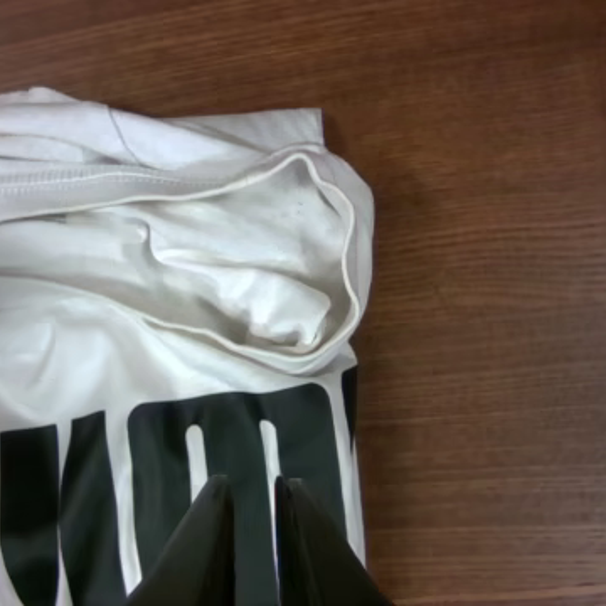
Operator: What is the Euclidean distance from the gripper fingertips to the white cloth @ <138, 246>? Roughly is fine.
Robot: 6 in
